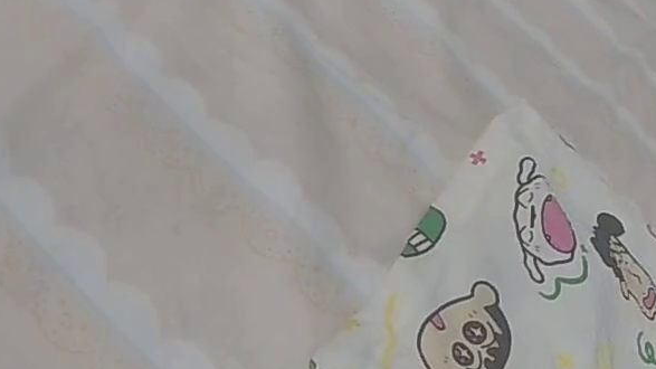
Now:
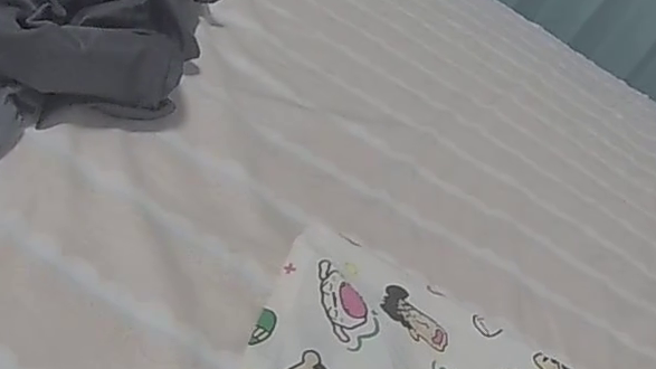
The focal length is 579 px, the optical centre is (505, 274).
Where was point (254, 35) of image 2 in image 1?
out of view
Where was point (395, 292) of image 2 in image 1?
[607, 224]
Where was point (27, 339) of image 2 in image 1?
[79, 183]
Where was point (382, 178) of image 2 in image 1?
[605, 69]
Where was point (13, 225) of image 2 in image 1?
[105, 20]
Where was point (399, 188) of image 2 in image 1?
[623, 87]
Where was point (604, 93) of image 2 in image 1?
out of view
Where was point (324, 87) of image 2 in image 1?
out of view
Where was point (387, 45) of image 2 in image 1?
out of view
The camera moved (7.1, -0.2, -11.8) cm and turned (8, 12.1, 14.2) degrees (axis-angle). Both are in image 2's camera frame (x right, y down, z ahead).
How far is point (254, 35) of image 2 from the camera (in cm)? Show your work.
Match in image 1: out of view, so can't triangulate
Depth by eye ~ 58.6 cm
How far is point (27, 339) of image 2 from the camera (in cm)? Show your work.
Match in image 1: (79, 183)
Lens distortion: too large to triangulate
Depth by eye ~ 26.7 cm
